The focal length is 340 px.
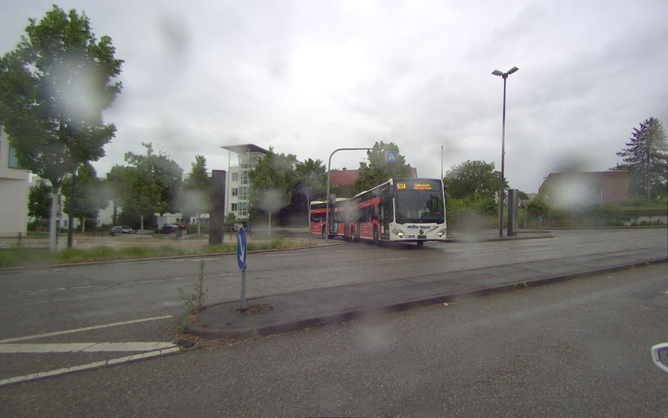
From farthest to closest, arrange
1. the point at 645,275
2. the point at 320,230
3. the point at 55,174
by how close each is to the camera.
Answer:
the point at 320,230
the point at 55,174
the point at 645,275

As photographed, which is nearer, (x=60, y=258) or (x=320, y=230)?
(x=60, y=258)

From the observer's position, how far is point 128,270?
8560 millimetres

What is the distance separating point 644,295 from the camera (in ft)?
20.2

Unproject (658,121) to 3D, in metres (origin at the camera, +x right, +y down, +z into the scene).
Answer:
(60.31, -16.17, 64.21)

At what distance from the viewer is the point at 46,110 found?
10.5 meters

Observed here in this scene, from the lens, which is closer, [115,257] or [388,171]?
[115,257]

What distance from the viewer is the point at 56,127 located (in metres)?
11.8

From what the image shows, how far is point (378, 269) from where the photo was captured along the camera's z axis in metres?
8.62

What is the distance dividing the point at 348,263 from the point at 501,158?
1641 centimetres

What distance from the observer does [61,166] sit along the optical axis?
1176 cm

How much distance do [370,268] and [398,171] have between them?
121ft

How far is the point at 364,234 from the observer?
63.6ft

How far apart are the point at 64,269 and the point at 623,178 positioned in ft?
287

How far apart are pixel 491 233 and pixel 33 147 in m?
22.4

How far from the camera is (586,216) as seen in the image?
39.6 meters

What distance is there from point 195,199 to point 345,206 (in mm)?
15875

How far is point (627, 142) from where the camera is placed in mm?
68162

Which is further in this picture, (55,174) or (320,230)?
(320,230)

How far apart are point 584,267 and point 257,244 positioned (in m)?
11.4

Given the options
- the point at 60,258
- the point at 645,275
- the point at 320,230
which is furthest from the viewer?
the point at 320,230

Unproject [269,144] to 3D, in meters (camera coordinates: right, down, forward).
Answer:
(-5.78, -5.58, 29.58)

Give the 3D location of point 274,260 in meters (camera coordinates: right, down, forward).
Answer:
(-1.87, 1.41, 10.31)
